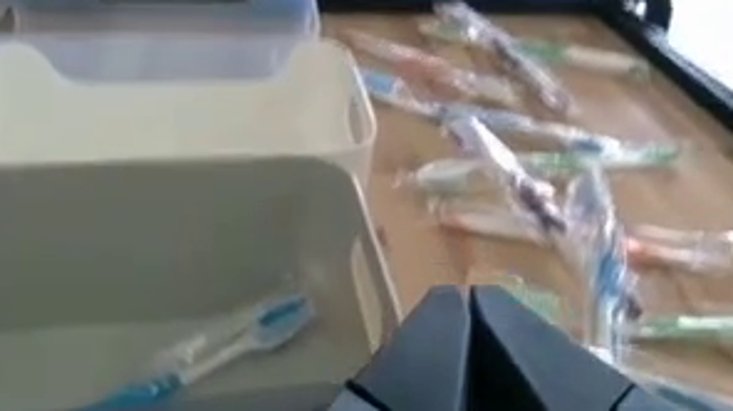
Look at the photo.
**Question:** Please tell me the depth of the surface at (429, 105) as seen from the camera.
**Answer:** 0.574 m

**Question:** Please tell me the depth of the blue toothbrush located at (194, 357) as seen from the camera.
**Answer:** 0.338 m

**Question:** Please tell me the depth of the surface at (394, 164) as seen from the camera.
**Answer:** 0.502 m

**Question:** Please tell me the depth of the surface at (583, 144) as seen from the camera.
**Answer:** 0.520 m

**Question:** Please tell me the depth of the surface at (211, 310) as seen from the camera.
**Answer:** 0.371 m

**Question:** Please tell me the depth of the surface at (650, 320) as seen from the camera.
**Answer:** 0.376 m

